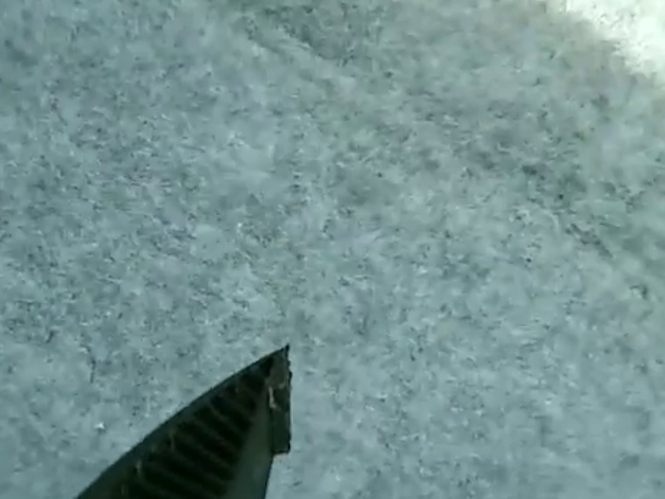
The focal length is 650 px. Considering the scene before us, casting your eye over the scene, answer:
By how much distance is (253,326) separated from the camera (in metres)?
0.156

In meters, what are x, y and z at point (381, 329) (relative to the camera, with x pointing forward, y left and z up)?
(0.157, -0.012, -0.019)

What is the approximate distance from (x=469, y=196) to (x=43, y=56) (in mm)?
103

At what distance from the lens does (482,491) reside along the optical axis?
0.160 m

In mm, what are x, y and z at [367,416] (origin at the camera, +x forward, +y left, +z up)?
(158, -9, -41)

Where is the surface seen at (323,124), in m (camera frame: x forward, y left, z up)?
(0.154, 0.002, 0.029)

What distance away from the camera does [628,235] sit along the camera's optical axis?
0.157 m

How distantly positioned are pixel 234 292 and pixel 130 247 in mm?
27

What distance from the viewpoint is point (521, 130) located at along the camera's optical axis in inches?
6.10

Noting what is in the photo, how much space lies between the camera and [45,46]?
0.151m

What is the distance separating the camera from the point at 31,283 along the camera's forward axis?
0.506 ft

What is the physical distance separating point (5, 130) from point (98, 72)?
0.084 feet

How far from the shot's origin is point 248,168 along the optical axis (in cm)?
15.4

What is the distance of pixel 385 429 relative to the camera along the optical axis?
0.158m

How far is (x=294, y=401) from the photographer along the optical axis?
0.157 m

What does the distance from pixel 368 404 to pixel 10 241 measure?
93 millimetres

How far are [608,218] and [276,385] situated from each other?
0.091m

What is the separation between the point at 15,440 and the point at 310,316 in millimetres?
78
